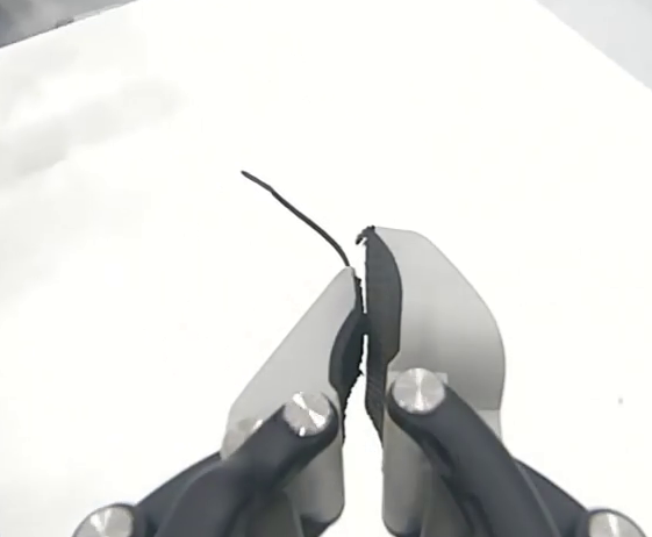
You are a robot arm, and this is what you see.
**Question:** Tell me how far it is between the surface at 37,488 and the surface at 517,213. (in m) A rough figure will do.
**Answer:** 0.37 meters

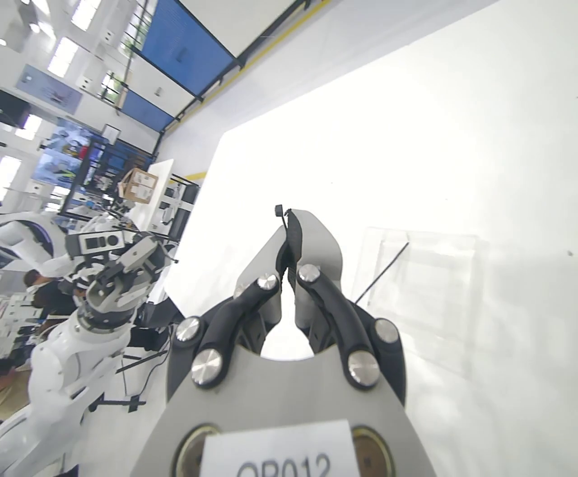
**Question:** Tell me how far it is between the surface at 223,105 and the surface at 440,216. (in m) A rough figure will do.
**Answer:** 3.06 meters

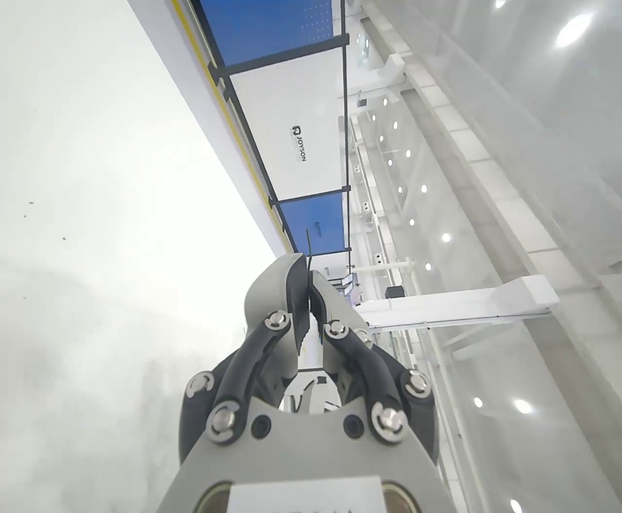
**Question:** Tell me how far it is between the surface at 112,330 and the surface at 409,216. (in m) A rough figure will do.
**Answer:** 6.12 meters

